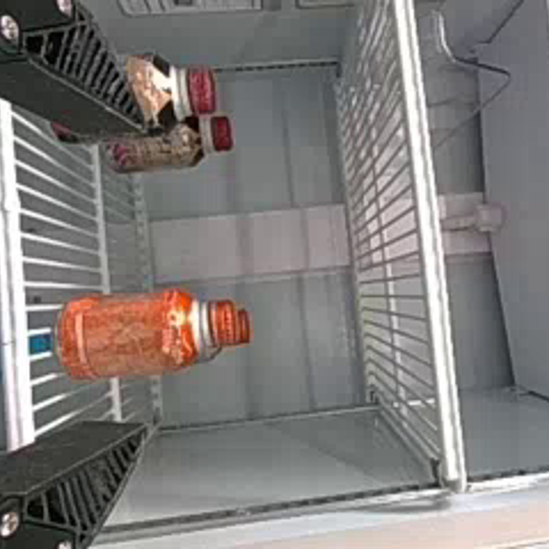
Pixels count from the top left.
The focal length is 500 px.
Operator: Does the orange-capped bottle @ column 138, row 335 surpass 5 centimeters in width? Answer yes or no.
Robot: yes
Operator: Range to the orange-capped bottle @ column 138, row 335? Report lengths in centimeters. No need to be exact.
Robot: 37 centimeters
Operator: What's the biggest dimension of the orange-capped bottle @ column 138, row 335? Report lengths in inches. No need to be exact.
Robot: 6 inches
